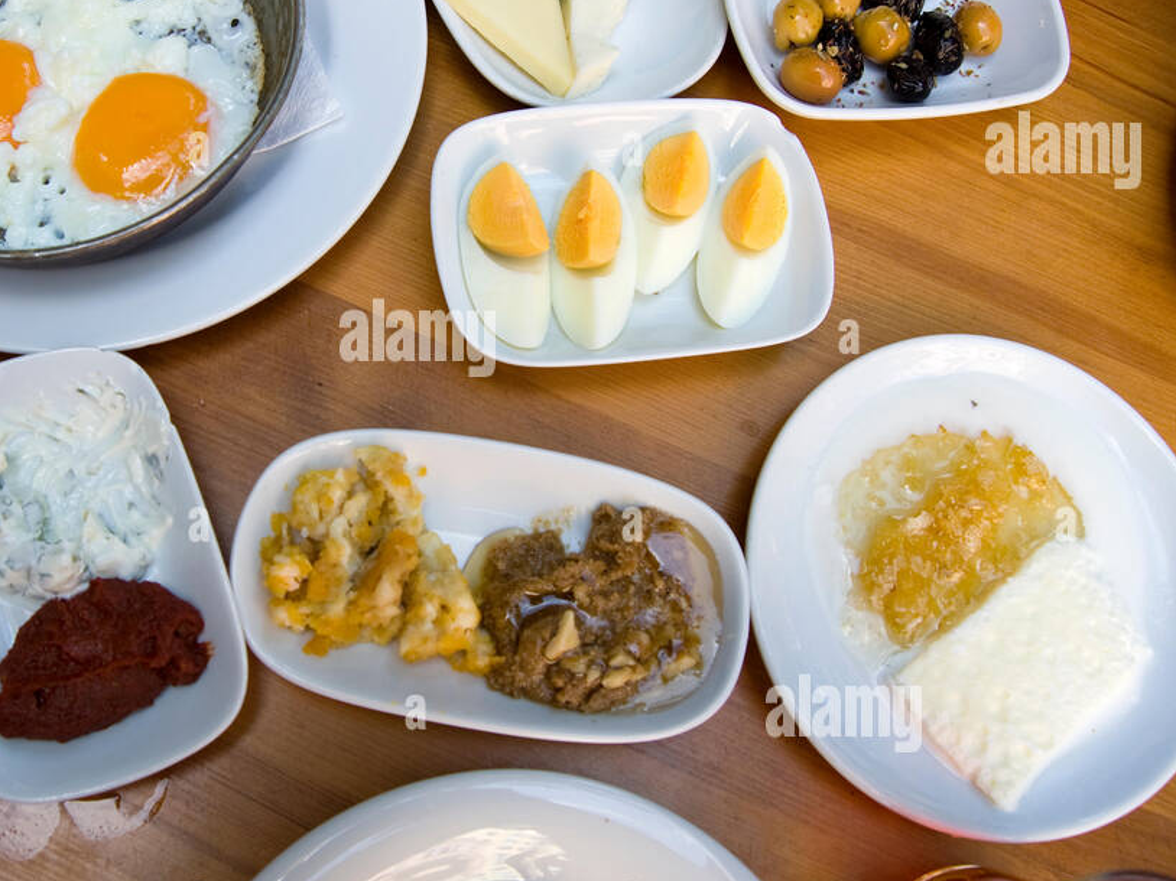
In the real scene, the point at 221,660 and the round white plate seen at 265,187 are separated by 0.179 m, point to point.
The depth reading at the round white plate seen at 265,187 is 0.492 m.
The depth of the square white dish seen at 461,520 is 0.463 m.
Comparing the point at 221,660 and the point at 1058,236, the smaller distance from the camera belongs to the point at 221,660.
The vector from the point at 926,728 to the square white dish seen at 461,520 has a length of 0.170 m.
